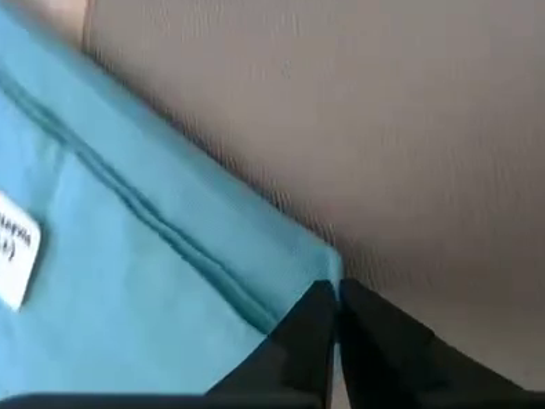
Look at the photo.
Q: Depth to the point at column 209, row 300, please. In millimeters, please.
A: 133 millimeters.
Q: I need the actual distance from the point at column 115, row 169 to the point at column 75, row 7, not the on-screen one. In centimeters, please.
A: 5.7 centimeters.
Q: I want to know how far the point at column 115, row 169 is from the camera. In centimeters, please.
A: 14.5 centimeters.
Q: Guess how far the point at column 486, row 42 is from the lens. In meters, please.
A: 0.101 meters.
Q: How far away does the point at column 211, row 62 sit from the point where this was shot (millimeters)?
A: 133 millimeters.
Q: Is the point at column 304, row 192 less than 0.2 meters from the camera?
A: Yes.
